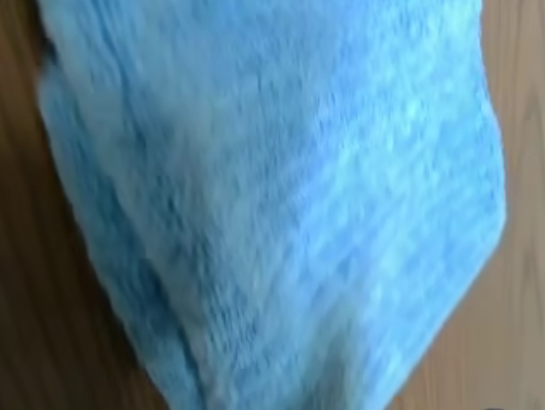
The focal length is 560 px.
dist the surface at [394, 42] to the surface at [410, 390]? The Euclidean distance from the surface at [394, 42] to the surface at [410, 390] measures 15.7 cm.
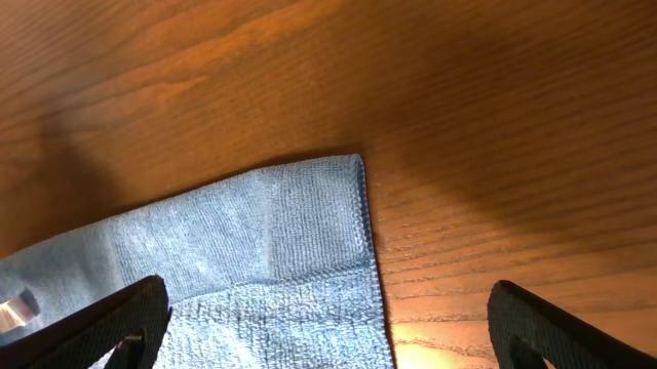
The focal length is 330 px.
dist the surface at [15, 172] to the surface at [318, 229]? The Euclidean distance from the surface at [15, 172] to the surface at [318, 229] measures 27.3 cm.
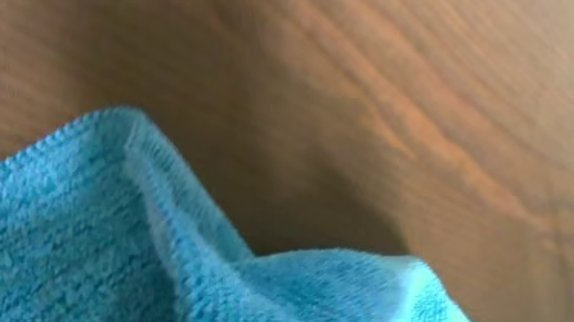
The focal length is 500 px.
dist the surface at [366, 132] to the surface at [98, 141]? The Euclidean distance from the surface at [366, 132] to the surface at [98, 141] measures 11.3 cm.
